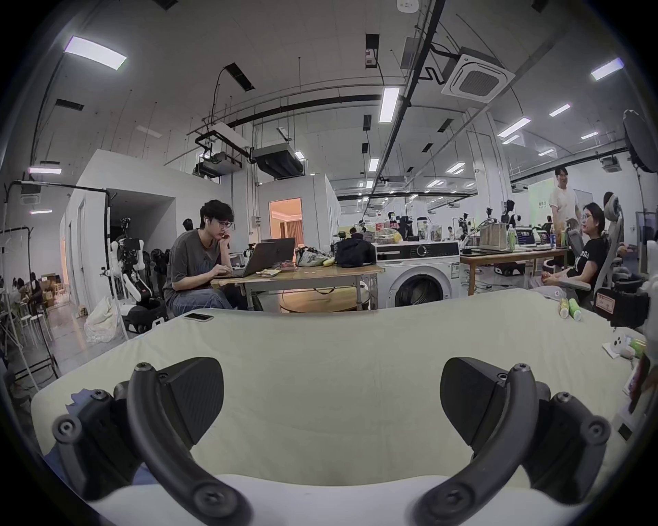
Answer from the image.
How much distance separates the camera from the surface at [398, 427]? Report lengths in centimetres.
25.1

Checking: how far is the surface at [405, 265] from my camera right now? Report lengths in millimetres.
1168

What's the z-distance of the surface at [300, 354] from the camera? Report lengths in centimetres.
55.0

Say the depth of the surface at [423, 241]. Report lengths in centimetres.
120.4

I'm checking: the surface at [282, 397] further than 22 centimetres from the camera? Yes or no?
Yes.

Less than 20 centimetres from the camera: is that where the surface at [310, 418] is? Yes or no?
No.

